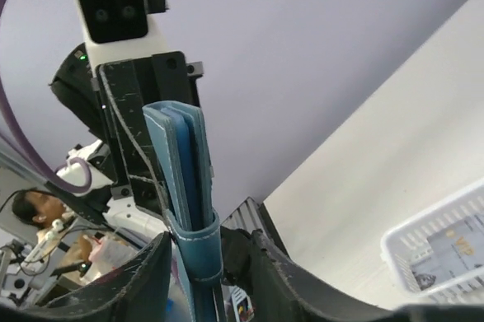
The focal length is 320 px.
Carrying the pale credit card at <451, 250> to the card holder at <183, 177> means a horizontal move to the left in the frame.
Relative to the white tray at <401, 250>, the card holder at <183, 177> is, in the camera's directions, 258 mm to the left, 81 mm up and 319 mm back.
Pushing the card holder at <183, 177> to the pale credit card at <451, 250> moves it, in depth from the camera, farther
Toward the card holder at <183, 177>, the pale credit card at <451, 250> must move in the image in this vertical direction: up.
